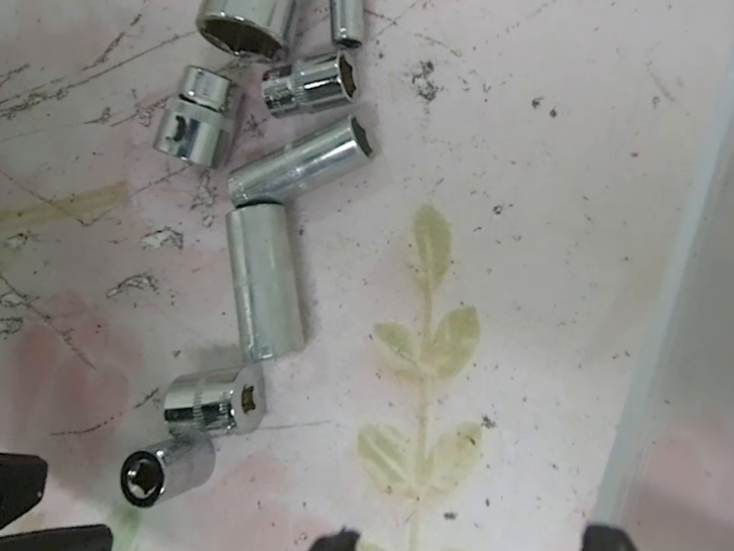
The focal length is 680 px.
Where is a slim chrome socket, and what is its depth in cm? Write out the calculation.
Position in the image: (333, 151)
Edge pixels: (231, 200), (366, 135)
Apparent size = √((366 - 231)² + (200 - 135)²) = 150 px
True size ≈ 5.0 cm
Distance from the camera = focal length × true size / apparent size = 680 × 5.0 / 150 = 22.7 cm
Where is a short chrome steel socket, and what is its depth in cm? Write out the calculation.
Position in the image: (313, 84)
Edge pixels: (262, 95), (354, 74)
Apparent size = √((354 - 262)² + (95 - 74)²) = 94 px
True size ≈ 3.2 cm
Distance from the camera = focal length × true size / apparent size = 680 × 3.2 / 94 = 23.1 cm
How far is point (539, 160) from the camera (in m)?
0.218
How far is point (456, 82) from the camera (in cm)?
22.9
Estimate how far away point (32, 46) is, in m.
0.275
